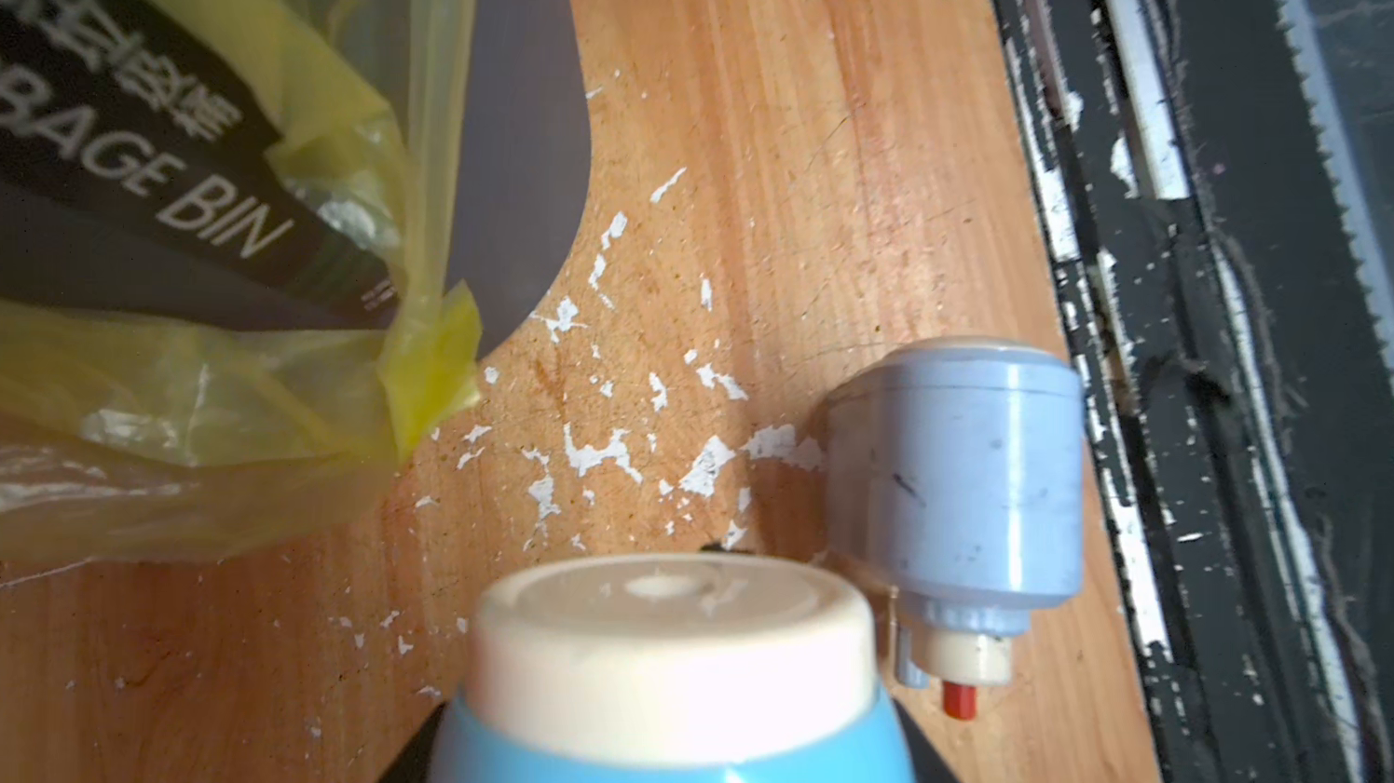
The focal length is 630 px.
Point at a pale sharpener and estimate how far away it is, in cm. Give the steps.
Position in the image: (961, 485)
Opposite edges: (950, 337), (961, 719)
Apparent size = √((961 - 950)² + (719 - 337)²) = 382 px
True size ≈ 9.6 cm
Distance from the camera = focal length × true size / apparent size = 630 × 9.6 / 382 = 15.8 cm
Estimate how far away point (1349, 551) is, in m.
0.232
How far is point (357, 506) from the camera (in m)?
0.238
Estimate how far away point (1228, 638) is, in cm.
23.1
